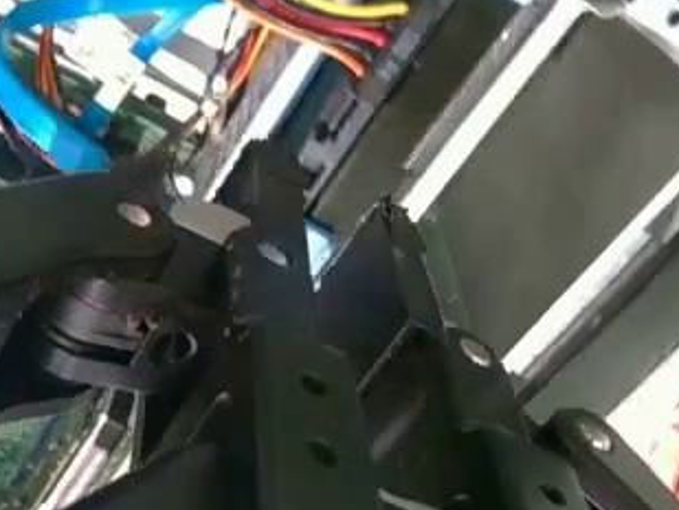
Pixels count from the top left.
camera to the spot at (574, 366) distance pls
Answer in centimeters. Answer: 20.2 centimeters
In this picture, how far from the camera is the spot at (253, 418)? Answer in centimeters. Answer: 8.2 centimeters
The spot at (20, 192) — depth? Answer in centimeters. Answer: 10.0 centimeters
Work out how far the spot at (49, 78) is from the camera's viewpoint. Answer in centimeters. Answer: 28.3 centimeters
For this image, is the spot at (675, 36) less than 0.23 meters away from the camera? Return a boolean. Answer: true
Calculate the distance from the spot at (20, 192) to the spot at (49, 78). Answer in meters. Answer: 0.198 meters
